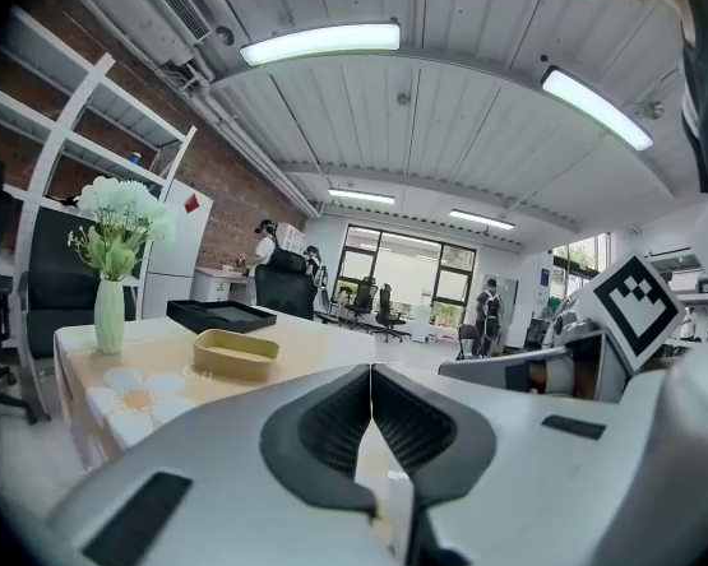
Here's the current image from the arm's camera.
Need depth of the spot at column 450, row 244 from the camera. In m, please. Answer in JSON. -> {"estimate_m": 4.085}
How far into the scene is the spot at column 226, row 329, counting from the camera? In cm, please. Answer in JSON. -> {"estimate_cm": 44.5}
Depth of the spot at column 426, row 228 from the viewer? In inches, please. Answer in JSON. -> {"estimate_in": 162.0}
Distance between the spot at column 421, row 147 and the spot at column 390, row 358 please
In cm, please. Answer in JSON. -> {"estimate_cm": 301.8}
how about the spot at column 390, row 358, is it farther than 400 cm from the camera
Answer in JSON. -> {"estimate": false}
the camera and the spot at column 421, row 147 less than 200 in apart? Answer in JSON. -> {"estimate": true}
